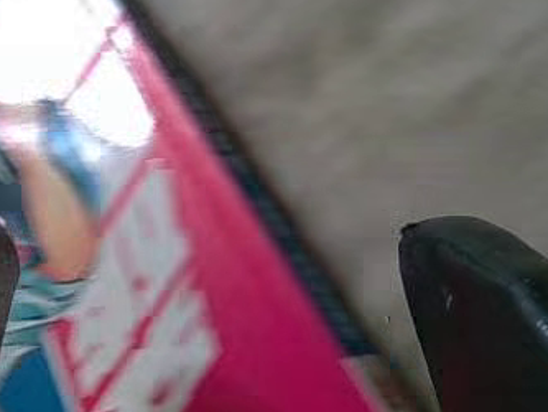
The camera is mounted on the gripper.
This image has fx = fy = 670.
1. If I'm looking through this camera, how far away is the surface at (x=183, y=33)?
approximately 15.0 cm
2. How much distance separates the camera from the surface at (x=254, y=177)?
approximately 13.1 cm
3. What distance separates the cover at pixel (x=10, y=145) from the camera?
approximately 14.9 cm
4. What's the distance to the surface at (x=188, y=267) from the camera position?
approximately 12.4 cm
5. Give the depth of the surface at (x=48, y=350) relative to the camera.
approximately 12.9 cm
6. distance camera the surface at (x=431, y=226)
approximately 9.7 cm
